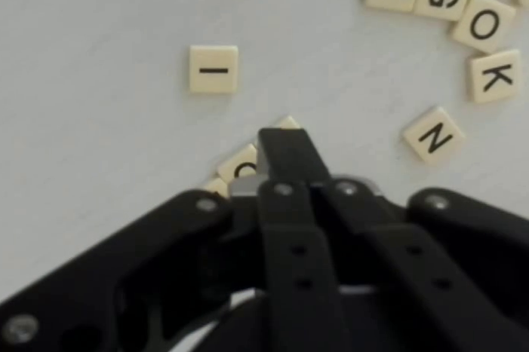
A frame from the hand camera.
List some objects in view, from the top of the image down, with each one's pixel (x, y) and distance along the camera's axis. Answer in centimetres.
1. wooden block: [213, 69]; 21.3 cm
2. wooden block: [499, 75]; 21.5 cm
3. wooden block: [434, 136]; 22.4 cm
4. wooden block: [244, 163]; 22.8 cm

